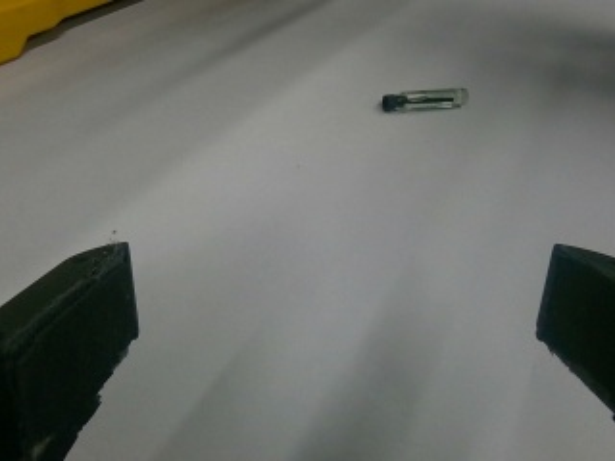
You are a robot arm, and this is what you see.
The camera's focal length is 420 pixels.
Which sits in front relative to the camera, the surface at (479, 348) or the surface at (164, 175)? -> The surface at (479, 348).
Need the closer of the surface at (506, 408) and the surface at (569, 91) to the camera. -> The surface at (506, 408).
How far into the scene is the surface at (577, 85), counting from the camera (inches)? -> 11.1 inches.
